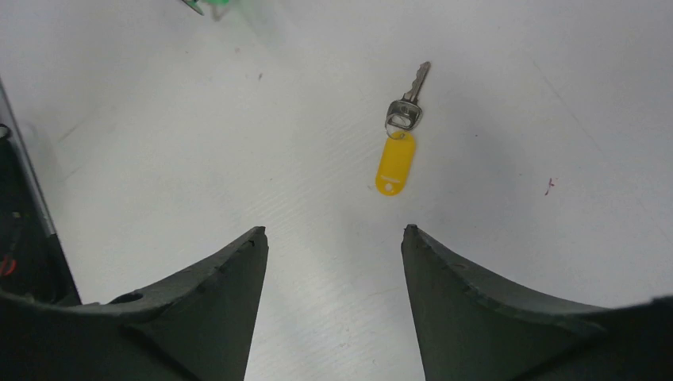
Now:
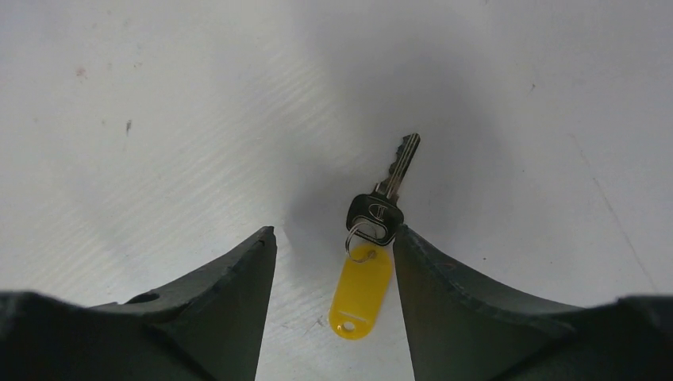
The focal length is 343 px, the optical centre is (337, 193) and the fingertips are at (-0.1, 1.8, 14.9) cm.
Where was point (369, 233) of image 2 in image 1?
[400, 123]
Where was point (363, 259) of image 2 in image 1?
[397, 138]
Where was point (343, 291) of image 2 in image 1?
[384, 162]
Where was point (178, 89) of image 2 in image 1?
[290, 52]
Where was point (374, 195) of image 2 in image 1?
[403, 100]
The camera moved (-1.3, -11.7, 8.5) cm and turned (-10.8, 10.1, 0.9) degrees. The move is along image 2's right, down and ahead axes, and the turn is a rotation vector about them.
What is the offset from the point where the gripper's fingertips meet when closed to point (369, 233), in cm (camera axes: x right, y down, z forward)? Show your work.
In image 1: (400, 123)
Lens distortion: small
Corrected for the turn = (400, 123) rotated by (10.8, -10.1, -0.9) degrees = (339, 53)
Shift in y = 53 - 233 = -180 px
Pixels from centre = 53 - 193 = -140 px
Depth = (focal length * move down - pixels from centre * move ahead) / shift = (343 * (-11.7) - (-140) * 8.5) / (-180) = (-4013.1 - (-1190)) / (-180) = -2823.1 / (-180) = 15.7 cm
Right of the camera = (x - centre x) * depth / focal length = (369 - 337) * 15.7 / 343 = 1.5 cm
Down from the camera = (y - centre y) * depth / focal length = (233 - 193) * 15.7 / 343 = 1.8 cm
Offset = (right, down, depth) - fingertips = (1.5, 1.8, 15.7) - (-0.1, 1.8, 14.9) = (1.6, 0.0, 0.8) cm
Between the fingers? yes
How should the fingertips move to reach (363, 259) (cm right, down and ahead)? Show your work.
In image 1: (397, 138)
Lens distortion: small
Corrected for the turn = (397, 138) rotated by (10.8, -10.1, -0.9) degrees = (336, 70)
Shift in y = 70 - 259 = -189 px
Pixels from centre = 70 - 193 = -123 px
Depth = (focal length * move down - pixels from centre * move ahead) / shift = (343 * (-11.7) - (-123) * 8.5) / (-189) = (-4013.1 - (-1045.5)) / (-189) = -2967.6 / (-189) = 15.7 cm
Right of the camera = (x - centre x) * depth / focal length = (363 - 337) * 15.7 / 343 = 1.2 cm
Down from the camera = (y - centre y) * depth / focal length = (259 - 193) * 15.7 / 343 = 3.0 cm
Offset = (right, down, depth) - fingertips = (1.2, 3.0, 15.7) - (-0.1, 1.8, 14.9) = (1.3, 1.2, 0.8) cm
Between the fingers? maybe
